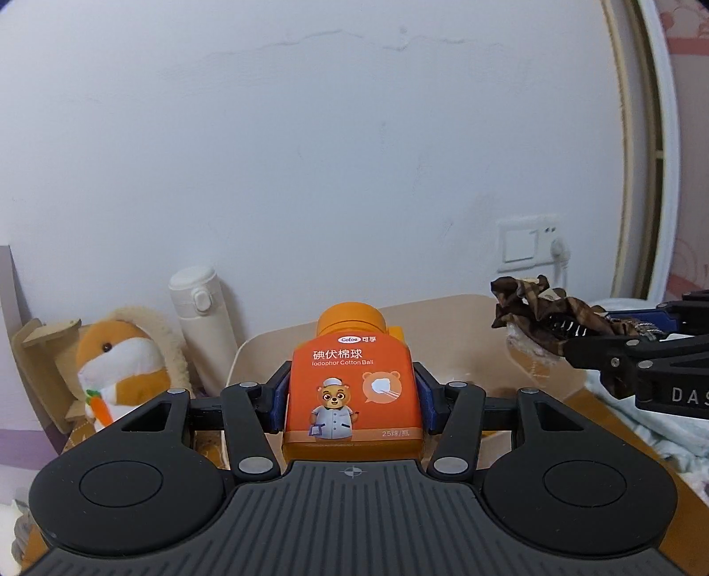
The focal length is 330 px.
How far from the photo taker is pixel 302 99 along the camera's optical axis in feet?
1.17

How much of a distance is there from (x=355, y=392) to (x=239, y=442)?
5.1 cm

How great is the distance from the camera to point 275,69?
0.33 meters

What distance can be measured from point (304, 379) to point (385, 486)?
6.6 centimetres

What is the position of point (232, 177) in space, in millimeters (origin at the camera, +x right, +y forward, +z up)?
(-150, 373, 138)

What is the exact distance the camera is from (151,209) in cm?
35.9

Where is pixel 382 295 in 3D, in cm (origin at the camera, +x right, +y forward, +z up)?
(4.1, 48.1, -0.9)

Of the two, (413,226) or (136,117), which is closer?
(136,117)

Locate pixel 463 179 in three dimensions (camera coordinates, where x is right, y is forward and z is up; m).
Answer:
(0.160, 0.444, 0.161)

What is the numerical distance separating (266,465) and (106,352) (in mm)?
312

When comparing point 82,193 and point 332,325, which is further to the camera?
point 82,193

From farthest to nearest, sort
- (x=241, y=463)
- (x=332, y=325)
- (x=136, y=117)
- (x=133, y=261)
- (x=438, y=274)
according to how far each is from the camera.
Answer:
1. (x=438, y=274)
2. (x=133, y=261)
3. (x=136, y=117)
4. (x=332, y=325)
5. (x=241, y=463)

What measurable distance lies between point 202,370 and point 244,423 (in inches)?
13.98

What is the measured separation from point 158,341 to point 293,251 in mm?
207

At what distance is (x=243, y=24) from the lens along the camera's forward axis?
29.8cm

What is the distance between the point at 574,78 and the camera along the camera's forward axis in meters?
0.41

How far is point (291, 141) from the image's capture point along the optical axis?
374mm

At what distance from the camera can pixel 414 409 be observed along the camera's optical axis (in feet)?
0.35

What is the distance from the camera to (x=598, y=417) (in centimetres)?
29.6

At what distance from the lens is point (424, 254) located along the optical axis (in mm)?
473

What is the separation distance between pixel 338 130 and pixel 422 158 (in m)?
0.12

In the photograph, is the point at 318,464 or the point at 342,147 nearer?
the point at 318,464

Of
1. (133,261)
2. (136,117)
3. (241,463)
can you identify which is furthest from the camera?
(133,261)
